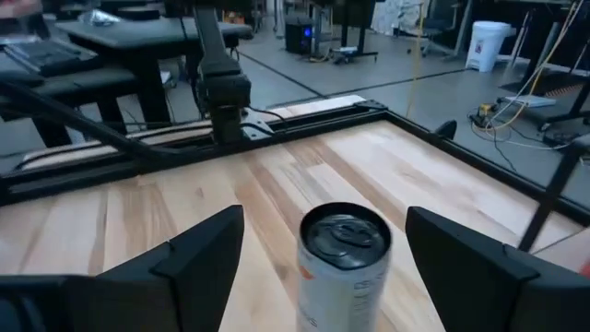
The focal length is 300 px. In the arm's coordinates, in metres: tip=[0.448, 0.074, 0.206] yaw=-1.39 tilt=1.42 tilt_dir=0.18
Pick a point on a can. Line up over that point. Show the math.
Can: pixel (343, 267)
Spot straight below the gripper: below the image
Error right in the image ≈ 0.009 m
Error up in the image ≈ 0.023 m
Image right, in the arm's axes = (cos(yaw), sin(yaw)) = (cos(-1.39), sin(-1.39)) = (0.180, -0.984)
Image up, in the arm's axes = (-sin(yaw), cos(yaw)) = (0.984, 0.180)
Move = error right · image right + error up · image up = 0.009 · (0.180, -0.984) + 0.023 · (0.984, 0.180) = (0.024, -0.005) m
Target = tip + move = (0.448, 0.074) + (0.024, -0.005) = (0.472, 0.069) m
Length of the move = √(0.024² + (-0.005)²) = 0.025 m
Already lined up (within 0.02 m)? 0.025 ≥ 0.02, so no
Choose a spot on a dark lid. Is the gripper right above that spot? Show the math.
Dark lid: pixel (348, 233)
Spot straight below the gripper: below the image
Error right in the image ≈ 0.015 m
Error up in the image ≈ 0.043 m
Image right, in the arm's axes = (cos(yaw), sin(yaw)) = (cos(-1.39), sin(-1.39)) = (0.180, -0.984)
Image up, in the arm's axes = (-sin(yaw), cos(yaw)) = (0.984, 0.180)
Move = error right · image right + error up · image up = 0.015 · (0.180, -0.984) + 0.043 · (0.984, 0.180) = (0.045, -0.007) m
Target = tip + move = (0.448, 0.074) + (0.045, -0.007) = (0.493, 0.067) m
Length of the move = √(0.045² + (-0.007)²) = 0.046 m
Lined up (within 0.02 m)? 0.046 ≥ 0.02, so no
